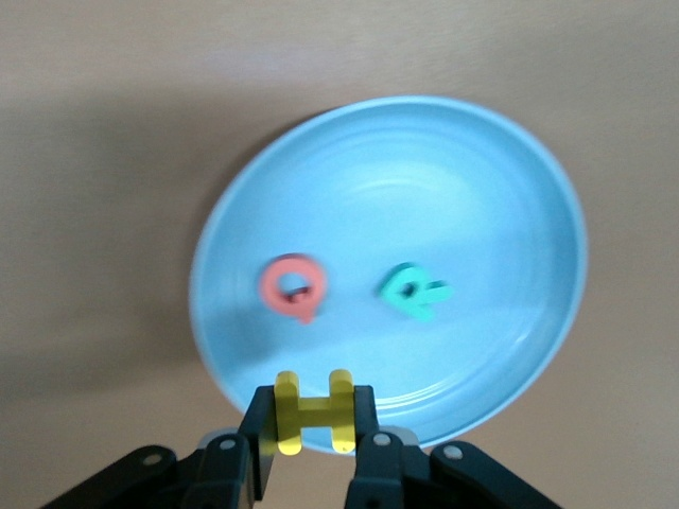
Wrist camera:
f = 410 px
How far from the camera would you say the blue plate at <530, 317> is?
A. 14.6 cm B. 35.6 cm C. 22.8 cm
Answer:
C
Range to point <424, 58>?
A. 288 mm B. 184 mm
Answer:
B
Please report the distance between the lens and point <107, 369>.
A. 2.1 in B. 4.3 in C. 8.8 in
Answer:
C
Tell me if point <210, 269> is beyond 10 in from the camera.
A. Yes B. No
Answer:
B
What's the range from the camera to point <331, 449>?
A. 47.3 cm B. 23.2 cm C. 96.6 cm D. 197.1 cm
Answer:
B
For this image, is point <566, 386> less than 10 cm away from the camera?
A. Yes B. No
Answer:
B
